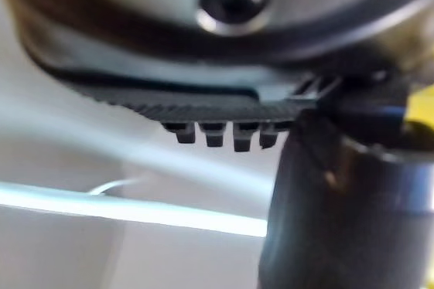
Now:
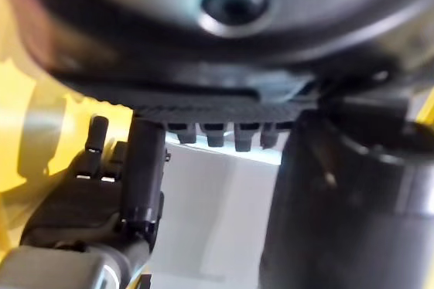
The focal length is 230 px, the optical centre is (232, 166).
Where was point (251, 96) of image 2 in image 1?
on the gripper
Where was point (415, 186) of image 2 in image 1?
moved
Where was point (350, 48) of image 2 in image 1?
on the gripper
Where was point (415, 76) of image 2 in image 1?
on the gripper
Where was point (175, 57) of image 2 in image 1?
on the gripper
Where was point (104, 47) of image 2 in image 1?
on the gripper
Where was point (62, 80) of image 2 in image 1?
on the gripper
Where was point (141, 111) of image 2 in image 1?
on the gripper
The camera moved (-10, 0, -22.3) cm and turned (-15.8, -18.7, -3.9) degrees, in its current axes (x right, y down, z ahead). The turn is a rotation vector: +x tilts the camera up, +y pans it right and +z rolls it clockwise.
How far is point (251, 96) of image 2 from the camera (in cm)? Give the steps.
Same point in image 1: it moves with the camera, so can't triangulate
Depth ≈ 5.6 cm
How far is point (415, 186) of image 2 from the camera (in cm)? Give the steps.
Same point in image 1: it moved, so can't triangulate
Depth ≈ 4.2 cm
